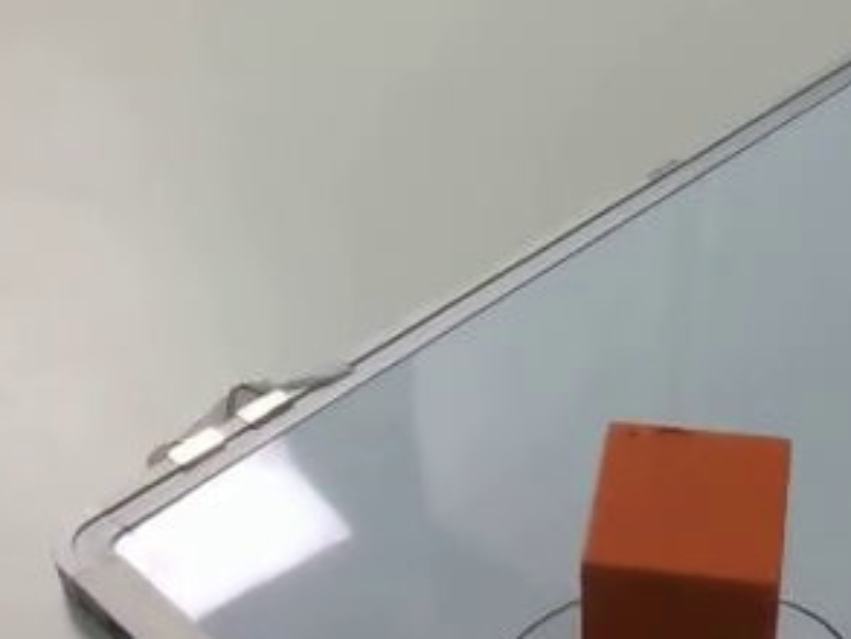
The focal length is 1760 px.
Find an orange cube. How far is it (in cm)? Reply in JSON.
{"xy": [686, 530], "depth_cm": 43.4}
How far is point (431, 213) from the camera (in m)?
0.723
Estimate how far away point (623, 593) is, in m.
0.432
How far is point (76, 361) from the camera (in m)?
0.654
